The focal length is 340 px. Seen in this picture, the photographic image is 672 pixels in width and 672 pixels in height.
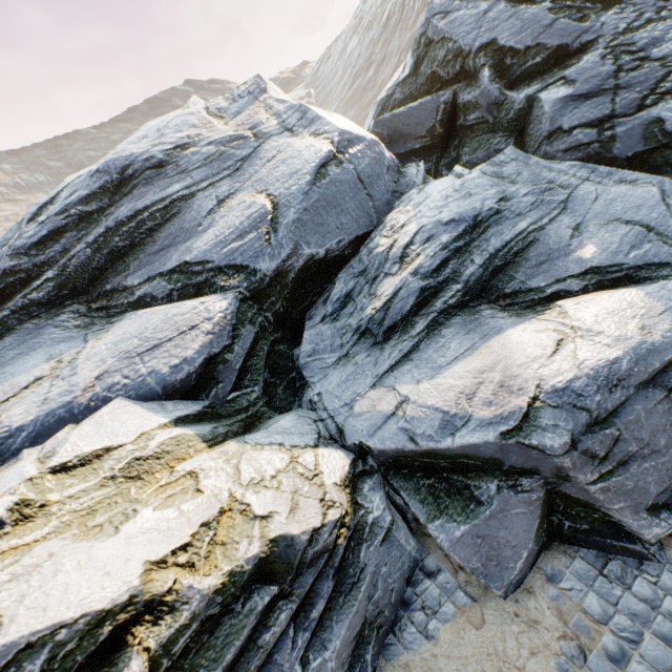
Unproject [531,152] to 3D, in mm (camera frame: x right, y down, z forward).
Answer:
(4986, -4665, 8555)

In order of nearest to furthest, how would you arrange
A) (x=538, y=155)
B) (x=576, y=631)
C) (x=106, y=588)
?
(x=106, y=588) < (x=576, y=631) < (x=538, y=155)

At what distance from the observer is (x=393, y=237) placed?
274 inches

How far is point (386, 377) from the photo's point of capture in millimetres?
5266

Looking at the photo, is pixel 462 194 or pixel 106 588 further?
pixel 462 194

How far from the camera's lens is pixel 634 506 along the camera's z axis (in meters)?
3.65

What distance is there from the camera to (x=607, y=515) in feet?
12.4

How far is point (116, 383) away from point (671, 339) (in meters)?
6.96

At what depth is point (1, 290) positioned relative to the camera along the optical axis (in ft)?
29.3

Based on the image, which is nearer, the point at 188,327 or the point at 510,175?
the point at 188,327

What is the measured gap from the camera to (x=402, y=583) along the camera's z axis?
14.3ft

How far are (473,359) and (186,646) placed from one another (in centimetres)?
428

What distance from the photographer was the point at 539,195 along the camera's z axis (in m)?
5.89

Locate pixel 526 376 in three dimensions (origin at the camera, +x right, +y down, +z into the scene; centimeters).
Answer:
(224, 48, 395)

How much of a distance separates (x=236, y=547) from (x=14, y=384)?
5835mm

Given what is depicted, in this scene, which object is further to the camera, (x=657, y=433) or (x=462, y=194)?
(x=462, y=194)

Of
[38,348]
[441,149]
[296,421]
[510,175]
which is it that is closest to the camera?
[296,421]

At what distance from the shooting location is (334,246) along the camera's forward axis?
23.1 feet

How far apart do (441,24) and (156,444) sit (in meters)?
13.6

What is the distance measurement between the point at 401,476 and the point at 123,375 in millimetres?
4301

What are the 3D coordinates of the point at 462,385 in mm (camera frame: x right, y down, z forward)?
(1627, 641, 4320)

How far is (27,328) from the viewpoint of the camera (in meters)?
8.39

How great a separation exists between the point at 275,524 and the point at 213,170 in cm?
894
